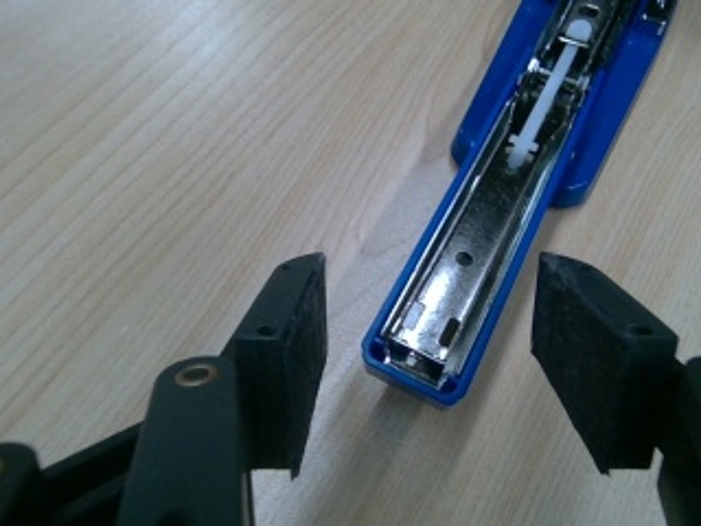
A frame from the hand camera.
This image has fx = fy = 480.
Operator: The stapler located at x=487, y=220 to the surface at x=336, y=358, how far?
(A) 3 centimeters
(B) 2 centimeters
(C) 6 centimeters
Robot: (C) 6 centimeters
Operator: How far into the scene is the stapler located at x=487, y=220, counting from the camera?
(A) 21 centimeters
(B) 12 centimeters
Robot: (B) 12 centimeters
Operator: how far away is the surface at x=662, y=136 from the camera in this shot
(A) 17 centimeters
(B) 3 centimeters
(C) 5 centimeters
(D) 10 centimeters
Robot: (A) 17 centimeters
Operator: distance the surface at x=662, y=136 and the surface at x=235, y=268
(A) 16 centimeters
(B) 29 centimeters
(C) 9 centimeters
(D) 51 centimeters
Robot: (A) 16 centimeters
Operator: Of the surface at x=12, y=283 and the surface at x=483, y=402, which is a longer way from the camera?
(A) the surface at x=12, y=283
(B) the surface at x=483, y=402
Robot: (A) the surface at x=12, y=283
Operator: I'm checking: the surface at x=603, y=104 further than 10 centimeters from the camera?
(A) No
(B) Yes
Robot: (B) Yes
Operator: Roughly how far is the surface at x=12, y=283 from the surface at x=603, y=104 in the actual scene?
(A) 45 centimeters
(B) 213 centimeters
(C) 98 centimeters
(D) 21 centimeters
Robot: (D) 21 centimeters
